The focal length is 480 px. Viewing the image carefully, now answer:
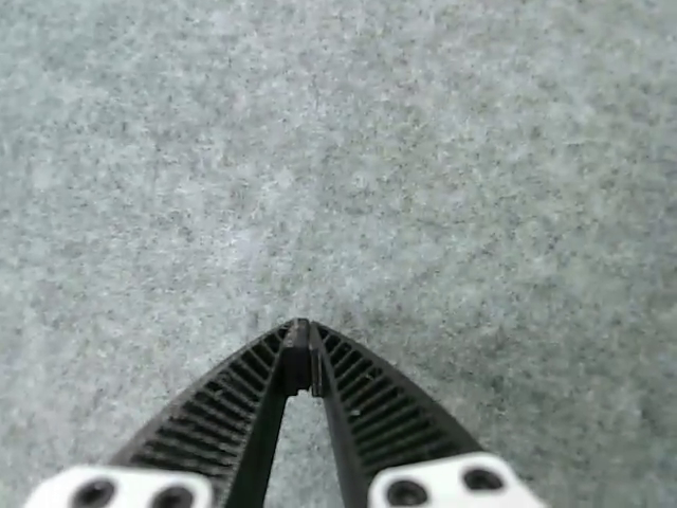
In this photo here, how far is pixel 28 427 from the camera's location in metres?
0.150

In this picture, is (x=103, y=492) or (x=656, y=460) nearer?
(x=103, y=492)

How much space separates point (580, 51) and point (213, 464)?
13.7 cm

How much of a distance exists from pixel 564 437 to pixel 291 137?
111 mm

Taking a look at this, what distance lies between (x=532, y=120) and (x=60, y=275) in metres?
0.148

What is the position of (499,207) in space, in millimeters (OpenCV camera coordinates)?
(47, -11, 133)

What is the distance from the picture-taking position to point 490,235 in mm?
133

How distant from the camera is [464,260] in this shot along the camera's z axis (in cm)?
13.3

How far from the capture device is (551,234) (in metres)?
0.130

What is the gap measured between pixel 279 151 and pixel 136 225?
50 millimetres

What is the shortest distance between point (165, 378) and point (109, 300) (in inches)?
1.18

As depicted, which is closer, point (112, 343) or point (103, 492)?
point (103, 492)

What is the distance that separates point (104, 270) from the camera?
150 millimetres

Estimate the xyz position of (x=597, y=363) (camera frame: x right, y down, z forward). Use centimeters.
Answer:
(7.0, 3.0, 12.6)

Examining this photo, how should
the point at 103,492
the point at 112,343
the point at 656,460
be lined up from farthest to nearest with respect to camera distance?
the point at 112,343, the point at 656,460, the point at 103,492

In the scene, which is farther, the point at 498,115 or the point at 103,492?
the point at 498,115

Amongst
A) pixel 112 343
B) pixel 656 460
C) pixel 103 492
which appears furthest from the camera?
pixel 112 343

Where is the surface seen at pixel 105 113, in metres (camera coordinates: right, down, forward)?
(-0.071, -0.043, 0.155)

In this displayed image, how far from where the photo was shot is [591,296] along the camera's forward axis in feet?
0.418

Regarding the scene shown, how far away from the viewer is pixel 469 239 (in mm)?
133

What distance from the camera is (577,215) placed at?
130 millimetres

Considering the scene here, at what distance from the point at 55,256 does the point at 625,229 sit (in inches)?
6.57

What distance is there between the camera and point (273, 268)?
142 mm
